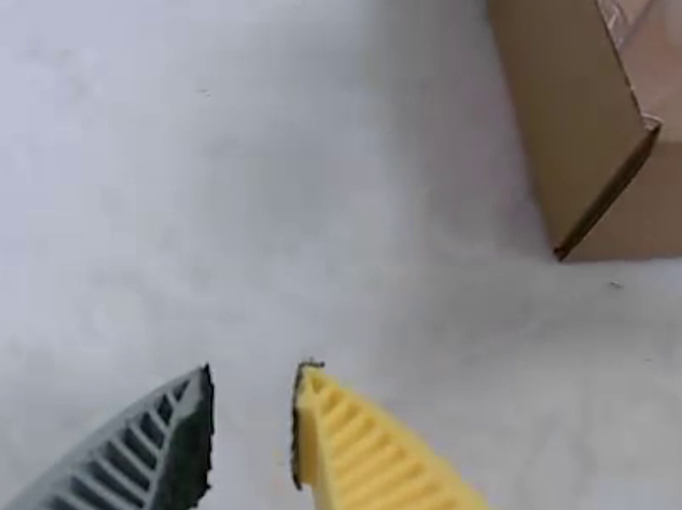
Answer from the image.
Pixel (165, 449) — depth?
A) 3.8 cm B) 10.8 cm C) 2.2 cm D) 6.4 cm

B

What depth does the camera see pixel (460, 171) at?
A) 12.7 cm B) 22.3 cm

B

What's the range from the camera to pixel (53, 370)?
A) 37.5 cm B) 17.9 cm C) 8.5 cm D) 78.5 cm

B

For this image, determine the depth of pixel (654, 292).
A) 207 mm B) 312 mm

A

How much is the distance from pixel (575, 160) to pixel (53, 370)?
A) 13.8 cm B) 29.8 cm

A

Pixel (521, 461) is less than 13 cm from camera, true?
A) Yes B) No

B

